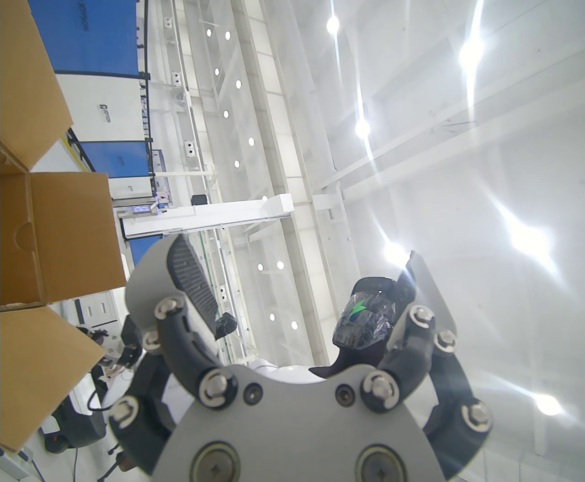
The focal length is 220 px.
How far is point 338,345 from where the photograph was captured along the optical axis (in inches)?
20.42

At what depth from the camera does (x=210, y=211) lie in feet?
20.62

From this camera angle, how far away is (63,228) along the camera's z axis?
1.184 feet

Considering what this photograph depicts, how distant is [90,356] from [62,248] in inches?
7.79

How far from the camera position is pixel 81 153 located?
126.74 inches

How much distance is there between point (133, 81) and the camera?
7.597 feet

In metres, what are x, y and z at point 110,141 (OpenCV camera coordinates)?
(-2.845, -1.507, 3.132)

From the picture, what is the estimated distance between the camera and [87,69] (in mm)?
2013

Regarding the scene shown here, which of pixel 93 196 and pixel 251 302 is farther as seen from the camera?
pixel 251 302

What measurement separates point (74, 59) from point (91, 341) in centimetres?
308.3

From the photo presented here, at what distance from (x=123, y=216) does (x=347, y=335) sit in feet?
21.92

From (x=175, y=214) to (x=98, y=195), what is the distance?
20.691 feet

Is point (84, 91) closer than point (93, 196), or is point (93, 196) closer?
point (93, 196)

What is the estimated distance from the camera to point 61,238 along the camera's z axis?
35.8 centimetres

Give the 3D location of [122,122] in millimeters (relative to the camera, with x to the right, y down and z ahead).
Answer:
(-2428, -1627, 2845)

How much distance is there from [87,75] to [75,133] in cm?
117.4

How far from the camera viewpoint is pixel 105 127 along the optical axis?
2.84 meters

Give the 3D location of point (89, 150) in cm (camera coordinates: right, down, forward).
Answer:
(-329.2, -142.1, 321.7)

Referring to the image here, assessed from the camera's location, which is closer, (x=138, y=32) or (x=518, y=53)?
(x=138, y=32)

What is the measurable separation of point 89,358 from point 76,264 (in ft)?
0.57

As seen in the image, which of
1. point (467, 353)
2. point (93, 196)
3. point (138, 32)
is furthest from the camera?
point (467, 353)

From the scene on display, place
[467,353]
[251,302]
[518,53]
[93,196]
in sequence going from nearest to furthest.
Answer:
[93,196], [518,53], [467,353], [251,302]

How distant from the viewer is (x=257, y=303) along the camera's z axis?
26.805 ft
